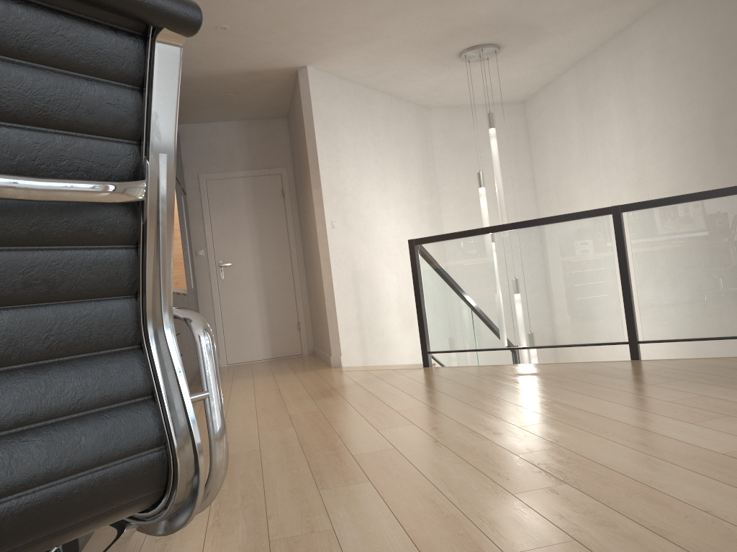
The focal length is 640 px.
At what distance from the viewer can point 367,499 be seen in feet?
6.58

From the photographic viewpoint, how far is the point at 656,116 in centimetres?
545

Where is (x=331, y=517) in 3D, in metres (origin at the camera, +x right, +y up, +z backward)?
(-0.11, -0.72, -1.89)

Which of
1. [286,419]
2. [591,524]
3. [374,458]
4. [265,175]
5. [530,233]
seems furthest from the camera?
[265,175]

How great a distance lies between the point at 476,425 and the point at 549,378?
1.15 m

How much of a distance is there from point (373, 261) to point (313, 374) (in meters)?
1.42

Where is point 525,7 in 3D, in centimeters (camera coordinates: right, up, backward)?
(123, 210, -499)

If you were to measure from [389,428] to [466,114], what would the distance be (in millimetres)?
5470

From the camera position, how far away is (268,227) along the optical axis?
715 centimetres

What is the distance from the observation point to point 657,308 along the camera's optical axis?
13.2 feet

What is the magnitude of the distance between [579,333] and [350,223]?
8.08ft

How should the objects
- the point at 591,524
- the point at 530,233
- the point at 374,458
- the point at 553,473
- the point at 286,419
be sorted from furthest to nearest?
the point at 530,233, the point at 286,419, the point at 374,458, the point at 553,473, the point at 591,524

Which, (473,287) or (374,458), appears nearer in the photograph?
(374,458)

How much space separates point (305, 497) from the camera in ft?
6.90

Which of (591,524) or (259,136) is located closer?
(591,524)

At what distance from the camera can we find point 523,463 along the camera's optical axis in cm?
219

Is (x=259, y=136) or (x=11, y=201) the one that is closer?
(x=11, y=201)

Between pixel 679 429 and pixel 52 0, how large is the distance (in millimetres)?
2447

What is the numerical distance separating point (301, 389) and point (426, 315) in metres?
1.16

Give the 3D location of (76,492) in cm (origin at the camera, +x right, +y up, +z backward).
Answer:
(-29, -22, -64)

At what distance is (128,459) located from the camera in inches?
27.4

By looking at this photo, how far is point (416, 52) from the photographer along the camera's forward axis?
5.69 m

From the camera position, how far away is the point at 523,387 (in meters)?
3.62
